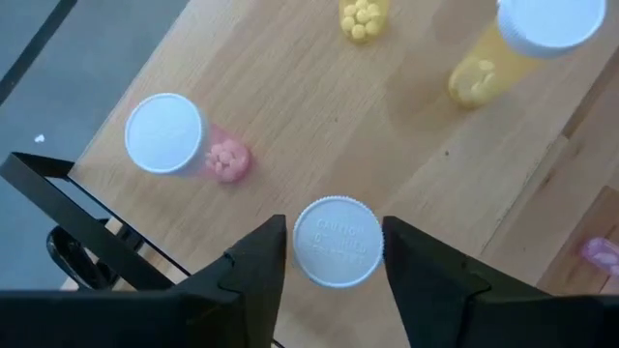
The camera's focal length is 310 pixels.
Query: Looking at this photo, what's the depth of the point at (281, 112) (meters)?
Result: 0.159 meters.
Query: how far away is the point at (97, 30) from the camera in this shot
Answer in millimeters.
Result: 1290 millimeters.
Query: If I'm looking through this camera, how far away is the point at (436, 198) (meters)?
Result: 0.147 meters.
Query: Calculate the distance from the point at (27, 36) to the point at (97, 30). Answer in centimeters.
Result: 31.8 centimeters.
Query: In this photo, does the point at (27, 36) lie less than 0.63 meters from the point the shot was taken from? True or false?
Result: False.
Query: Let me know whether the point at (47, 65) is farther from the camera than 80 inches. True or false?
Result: False.
